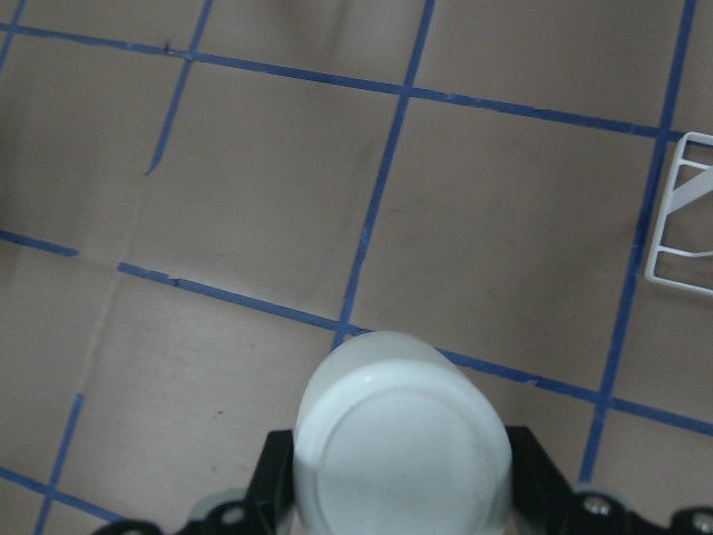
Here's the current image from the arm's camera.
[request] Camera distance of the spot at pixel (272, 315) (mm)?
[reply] That's 505 millimetres.
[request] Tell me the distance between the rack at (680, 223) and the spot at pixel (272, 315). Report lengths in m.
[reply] My estimate is 0.38 metres.
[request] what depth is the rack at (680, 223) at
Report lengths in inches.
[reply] It's about 18 inches away.
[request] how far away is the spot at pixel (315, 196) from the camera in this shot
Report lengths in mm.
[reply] 512 millimetres.
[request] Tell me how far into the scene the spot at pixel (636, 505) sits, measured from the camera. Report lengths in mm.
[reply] About 426 millimetres from the camera.
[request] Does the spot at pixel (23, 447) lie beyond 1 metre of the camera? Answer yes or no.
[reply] No.
